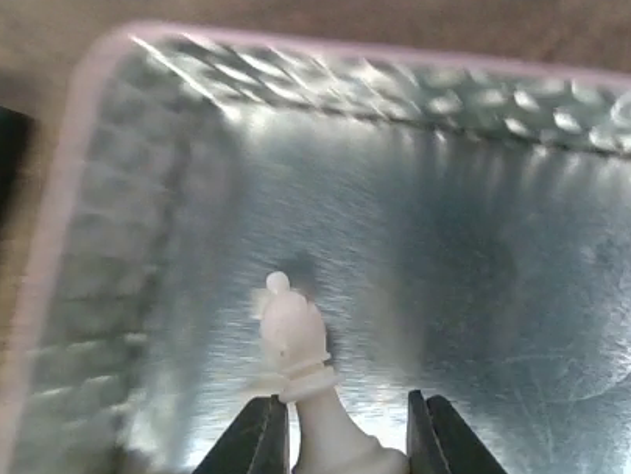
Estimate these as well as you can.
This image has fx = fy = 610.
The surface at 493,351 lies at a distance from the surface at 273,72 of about 8 cm.
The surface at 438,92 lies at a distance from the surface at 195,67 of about 5 cm.
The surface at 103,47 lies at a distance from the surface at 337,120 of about 7 cm.
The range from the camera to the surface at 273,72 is 12 cm.
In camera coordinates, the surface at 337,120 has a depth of 15 cm.
